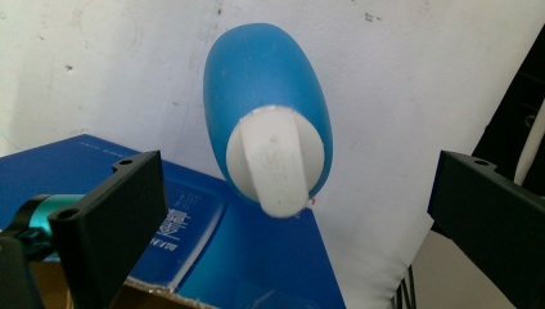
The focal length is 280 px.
[request] Point to the white cap, then give the depth in centimetres. Write "missing" for anything that's not in the picture.
[reply] (x=275, y=159), 8.4 cm
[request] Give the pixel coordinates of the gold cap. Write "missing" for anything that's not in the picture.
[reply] missing
